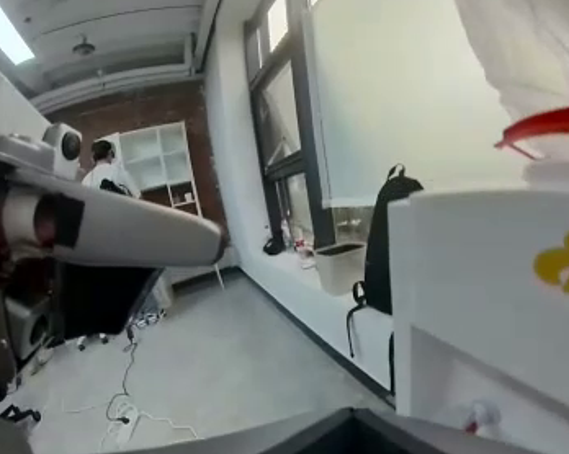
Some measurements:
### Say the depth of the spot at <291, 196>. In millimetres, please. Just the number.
2210

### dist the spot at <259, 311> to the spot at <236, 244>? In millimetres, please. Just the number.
1279

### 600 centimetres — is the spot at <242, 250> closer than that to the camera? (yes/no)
yes

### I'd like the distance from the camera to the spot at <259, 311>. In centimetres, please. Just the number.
204.4

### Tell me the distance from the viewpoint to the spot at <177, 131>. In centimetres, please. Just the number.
296.5

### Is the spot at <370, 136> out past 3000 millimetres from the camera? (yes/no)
no

